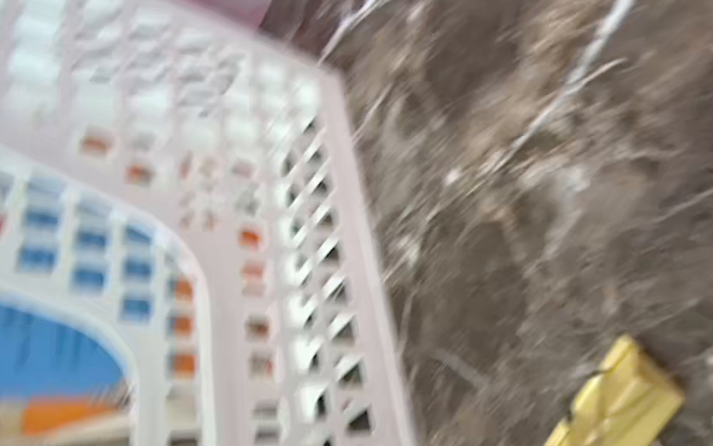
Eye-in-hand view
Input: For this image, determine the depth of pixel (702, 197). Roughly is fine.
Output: ~0.17 m
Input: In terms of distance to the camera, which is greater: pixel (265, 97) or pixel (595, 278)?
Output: pixel (265, 97)
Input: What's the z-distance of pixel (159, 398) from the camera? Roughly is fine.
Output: ~0.31 m
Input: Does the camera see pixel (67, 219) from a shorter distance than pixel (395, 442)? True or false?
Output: false
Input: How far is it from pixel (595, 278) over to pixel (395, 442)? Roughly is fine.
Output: ~0.12 m
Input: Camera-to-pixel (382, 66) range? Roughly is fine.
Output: ~0.35 m
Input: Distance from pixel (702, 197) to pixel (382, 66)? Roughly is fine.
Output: ~0.22 m
